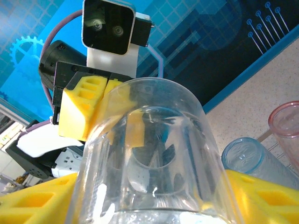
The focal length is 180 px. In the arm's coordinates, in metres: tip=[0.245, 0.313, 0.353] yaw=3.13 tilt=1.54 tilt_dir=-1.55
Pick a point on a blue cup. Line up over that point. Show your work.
Blue cup: pixel (252, 158)
Going straight down, the gripper lands at: (152, 181)
Offset right in the image ≈ 0.033 m
Offset up in the image ≈ 0.131 m
Image right, in the arm's axes = (cos(yaw), sin(yaw)) = (cos(3.13), sin(3.13)) = (-1.000, 0.012)
Image up, in the arm's axes = (-sin(yaw), cos(yaw)) = (-0.012, -1.000)
Move = offset right * image right + offset up * image up = 0.033 * (-1.000, 0.012) + 0.131 * (-0.012, -1.000) = (-0.035, -0.131) m
New position = tip + move = (0.245, 0.313) + (-0.035, -0.131) = (0.210, 0.182) m
Distance to move = sqrt((-0.035)^2 + (-0.131)^2) = 0.136 m
Lined up already (within 0.02 m)? 0.136 >= 0.02, so no
